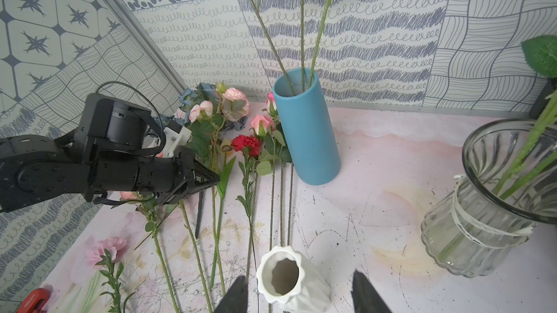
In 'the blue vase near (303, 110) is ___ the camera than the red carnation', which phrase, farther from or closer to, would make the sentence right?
Closer to.
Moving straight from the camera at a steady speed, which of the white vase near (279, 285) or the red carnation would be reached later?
The red carnation.
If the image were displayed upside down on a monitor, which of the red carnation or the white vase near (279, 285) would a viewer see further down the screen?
The red carnation.
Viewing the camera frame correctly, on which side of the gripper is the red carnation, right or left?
Left.
